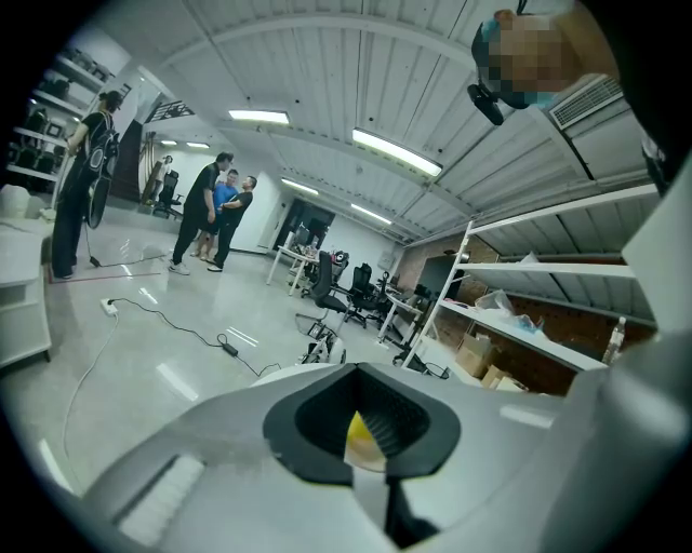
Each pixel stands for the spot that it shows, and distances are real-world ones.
[INFO] range the point at 330,205 to the point at 241,275: 3.2 meters.
[INFO] distance from camera to the point at 387,226: 4.3 meters.
[INFO] Euclidean distance the point at 293,301 to the point at 239,279: 0.9 meters.
[INFO] estimated depth of the point at 300,231: 2.8 meters.
[INFO] shallower of the point at 330,205 and the point at 239,279: The point at 239,279.
[INFO] est. distance the point at 300,231 to the point at 413,214: 2.7 meters.
[INFO] the point at 293,301 camera range: 2.5 meters.
[INFO] the point at 241,275 depth from viewpoint: 2.5 meters.
